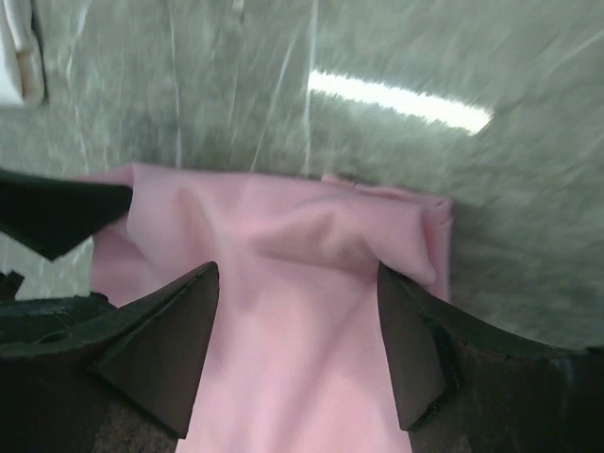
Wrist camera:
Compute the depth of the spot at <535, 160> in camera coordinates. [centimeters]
12.7 centimeters.
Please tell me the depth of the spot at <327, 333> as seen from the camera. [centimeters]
17.6 centimeters.
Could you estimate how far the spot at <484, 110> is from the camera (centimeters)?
13.2 centimeters.
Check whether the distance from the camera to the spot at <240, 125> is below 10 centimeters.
No.
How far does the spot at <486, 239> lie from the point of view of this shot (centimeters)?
14.1 centimeters.
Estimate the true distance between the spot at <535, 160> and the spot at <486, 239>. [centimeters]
3.3 centimeters.
